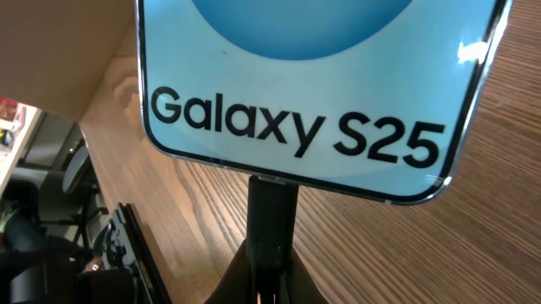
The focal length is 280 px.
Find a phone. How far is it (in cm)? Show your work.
Location: (314, 93)
Opposite edges: (141, 102), (476, 102)
Size in the image = 476 - 141 = 335 px
Actual size ~ 6.9 cm
Distance = focal length * actual size / size in the image = 280 * 6.9 / 335 = 5.8 cm
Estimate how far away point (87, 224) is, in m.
2.18
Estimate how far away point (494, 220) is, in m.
0.17
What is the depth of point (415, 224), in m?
0.20
